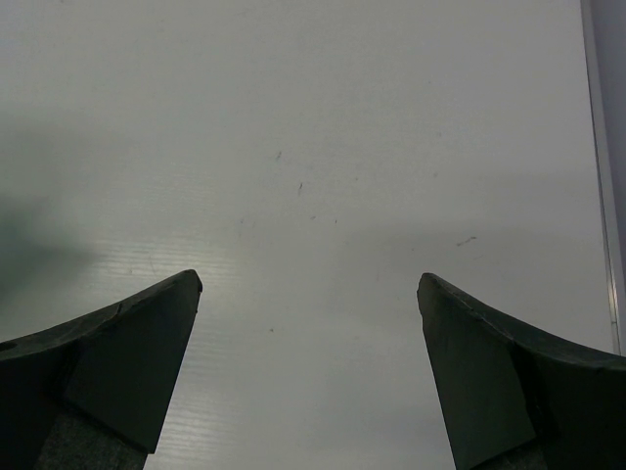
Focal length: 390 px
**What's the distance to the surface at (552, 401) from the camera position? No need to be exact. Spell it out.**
Six centimetres.

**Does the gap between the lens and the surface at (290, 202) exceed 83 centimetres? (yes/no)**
No.

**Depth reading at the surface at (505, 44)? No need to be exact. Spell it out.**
Thirty-seven centimetres.

